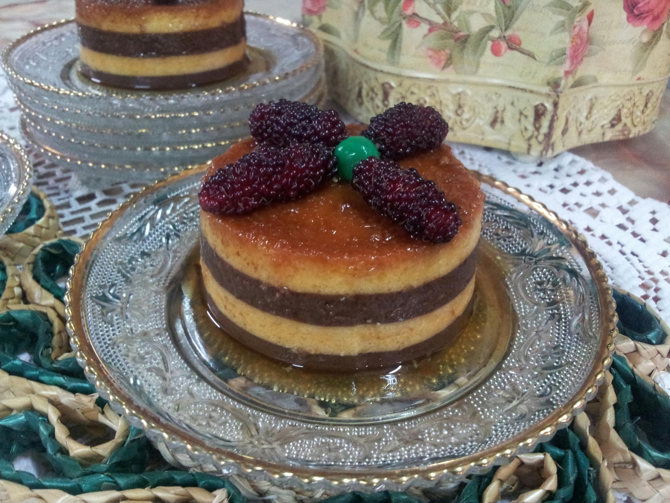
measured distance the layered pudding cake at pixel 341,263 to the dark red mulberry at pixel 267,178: 3.1 centimetres
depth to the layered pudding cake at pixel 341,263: 24.6 centimetres
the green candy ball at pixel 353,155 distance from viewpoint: 26.6 centimetres
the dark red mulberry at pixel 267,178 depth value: 25.5 centimetres
